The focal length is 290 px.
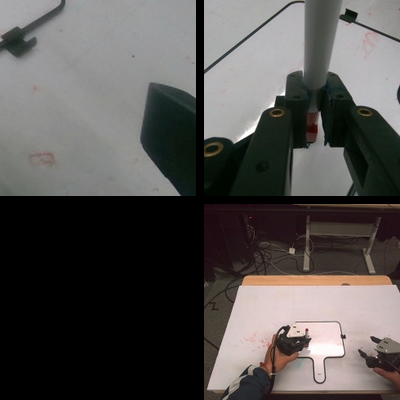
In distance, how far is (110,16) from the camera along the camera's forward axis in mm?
255

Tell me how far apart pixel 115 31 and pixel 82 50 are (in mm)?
44

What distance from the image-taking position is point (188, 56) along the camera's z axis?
26.8 centimetres

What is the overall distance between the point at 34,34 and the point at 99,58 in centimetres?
5.1

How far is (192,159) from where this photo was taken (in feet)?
0.27

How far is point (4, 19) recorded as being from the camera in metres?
0.20

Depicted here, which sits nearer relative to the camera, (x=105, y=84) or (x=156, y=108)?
(x=156, y=108)

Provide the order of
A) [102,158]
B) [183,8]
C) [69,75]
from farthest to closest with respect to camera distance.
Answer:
[183,8] > [69,75] > [102,158]

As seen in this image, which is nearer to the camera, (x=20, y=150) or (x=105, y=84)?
(x=20, y=150)

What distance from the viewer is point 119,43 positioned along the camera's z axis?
23.9 cm

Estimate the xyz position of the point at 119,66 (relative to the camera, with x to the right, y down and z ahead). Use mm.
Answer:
(14, -24, 223)

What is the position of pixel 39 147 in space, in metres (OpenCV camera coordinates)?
(-0.032, 0.027, 0.156)

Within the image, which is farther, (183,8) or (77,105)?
(183,8)

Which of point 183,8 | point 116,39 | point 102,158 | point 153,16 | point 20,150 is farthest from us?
point 183,8

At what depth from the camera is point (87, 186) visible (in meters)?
0.16

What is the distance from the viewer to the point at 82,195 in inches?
5.98

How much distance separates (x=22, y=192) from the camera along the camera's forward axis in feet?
0.45

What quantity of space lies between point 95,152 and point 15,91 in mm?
59

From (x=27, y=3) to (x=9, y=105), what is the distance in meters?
0.10

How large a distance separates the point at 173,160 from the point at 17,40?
0.13 metres

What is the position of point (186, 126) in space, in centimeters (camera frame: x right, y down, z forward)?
(2.3, 0.7, 8.5)

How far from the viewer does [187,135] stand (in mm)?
85
